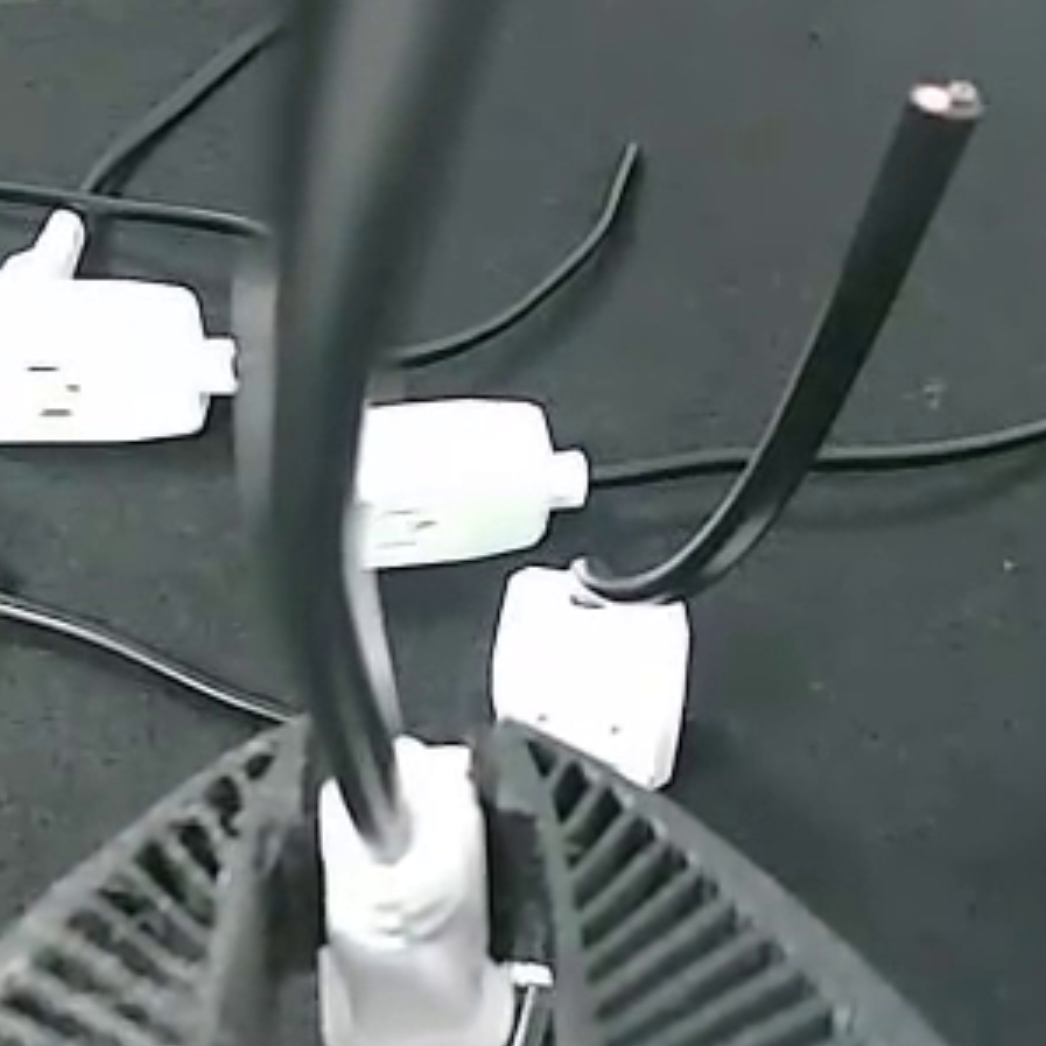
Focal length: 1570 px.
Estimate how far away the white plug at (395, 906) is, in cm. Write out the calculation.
Physical span ≈ 1.3 cm
Edges: (327, 906), (488, 906)
Apparent span = 488 - 327 = 161 px
Depth = focal length · physical span / apparent span = 1570 · 1.3 / 161 = 12.7 cm
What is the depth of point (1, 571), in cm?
29.3
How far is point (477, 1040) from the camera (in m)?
0.132
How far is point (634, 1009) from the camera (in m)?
0.099
